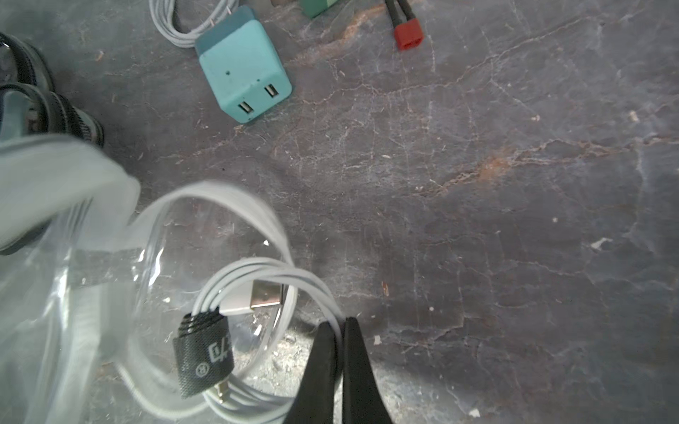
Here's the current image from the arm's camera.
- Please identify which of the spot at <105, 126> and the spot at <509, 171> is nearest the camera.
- the spot at <509, 171>
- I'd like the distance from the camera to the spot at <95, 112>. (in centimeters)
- 18.3 centimetres
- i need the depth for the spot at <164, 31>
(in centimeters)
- 16.7 centimetres
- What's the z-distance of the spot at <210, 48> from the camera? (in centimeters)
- 13.4 centimetres
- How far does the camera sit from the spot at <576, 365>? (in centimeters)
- 10.8 centimetres
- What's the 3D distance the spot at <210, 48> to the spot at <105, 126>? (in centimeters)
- 11.6 centimetres
